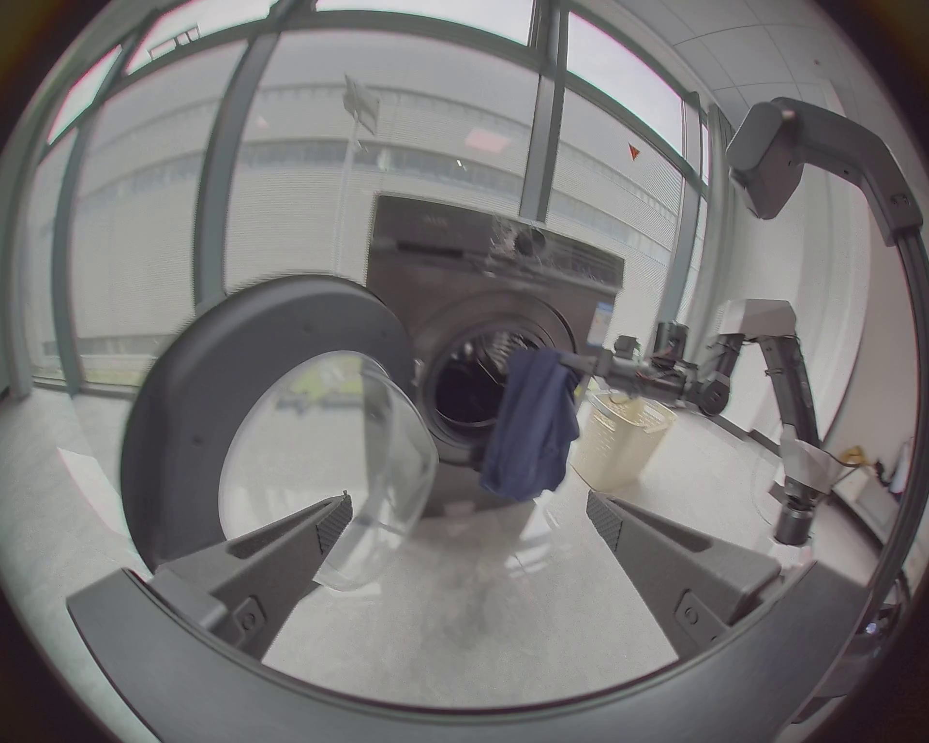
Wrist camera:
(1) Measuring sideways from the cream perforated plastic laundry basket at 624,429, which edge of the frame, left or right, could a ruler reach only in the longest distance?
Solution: left
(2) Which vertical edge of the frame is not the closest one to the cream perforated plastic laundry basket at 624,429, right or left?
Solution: left
